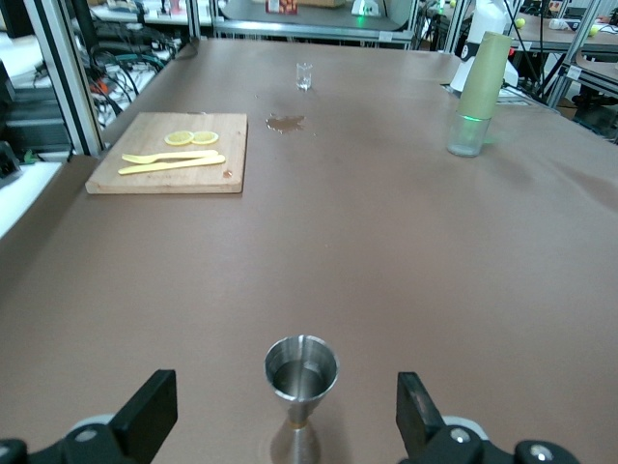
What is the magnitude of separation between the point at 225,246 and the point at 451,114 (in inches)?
31.39

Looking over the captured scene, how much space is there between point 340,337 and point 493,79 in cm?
60.8

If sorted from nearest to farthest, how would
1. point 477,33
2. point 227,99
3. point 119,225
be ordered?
point 119,225, point 227,99, point 477,33

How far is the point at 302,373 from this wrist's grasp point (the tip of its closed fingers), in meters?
0.111

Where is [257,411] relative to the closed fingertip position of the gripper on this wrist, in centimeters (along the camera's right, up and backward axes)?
(-3.8, -9.2, -16.3)

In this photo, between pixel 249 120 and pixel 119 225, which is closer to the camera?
pixel 119 225

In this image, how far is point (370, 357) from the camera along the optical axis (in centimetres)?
38.0

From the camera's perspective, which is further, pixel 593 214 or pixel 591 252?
pixel 593 214

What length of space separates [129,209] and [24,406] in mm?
308

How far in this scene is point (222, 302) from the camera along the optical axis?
42.7cm

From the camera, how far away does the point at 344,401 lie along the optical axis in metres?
0.339

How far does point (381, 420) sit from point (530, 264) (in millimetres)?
332

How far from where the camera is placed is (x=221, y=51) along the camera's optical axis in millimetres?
1480

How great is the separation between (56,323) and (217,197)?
0.289m

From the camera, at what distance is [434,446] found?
9.9cm

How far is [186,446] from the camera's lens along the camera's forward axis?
0.982 feet

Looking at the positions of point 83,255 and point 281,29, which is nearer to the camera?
point 83,255

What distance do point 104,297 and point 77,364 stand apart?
8.7 cm

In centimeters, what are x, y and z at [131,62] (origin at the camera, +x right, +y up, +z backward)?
(-59.1, 56.8, -121.4)

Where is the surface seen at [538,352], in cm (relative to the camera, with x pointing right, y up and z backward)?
(24.3, -12.5, -39.8)

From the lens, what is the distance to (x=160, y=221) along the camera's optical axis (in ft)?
1.777

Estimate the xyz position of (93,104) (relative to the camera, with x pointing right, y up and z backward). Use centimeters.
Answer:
(-38.4, 22.9, -65.0)

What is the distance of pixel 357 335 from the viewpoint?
0.401 metres

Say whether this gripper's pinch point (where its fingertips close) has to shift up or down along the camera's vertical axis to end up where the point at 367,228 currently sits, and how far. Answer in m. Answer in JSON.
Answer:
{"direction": "up", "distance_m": 0.073}

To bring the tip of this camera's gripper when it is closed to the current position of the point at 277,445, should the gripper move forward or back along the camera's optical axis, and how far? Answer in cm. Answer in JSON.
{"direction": "forward", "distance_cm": 14.1}

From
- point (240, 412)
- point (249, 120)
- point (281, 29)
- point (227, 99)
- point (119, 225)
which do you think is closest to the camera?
point (240, 412)

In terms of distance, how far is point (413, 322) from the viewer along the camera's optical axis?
0.421 m
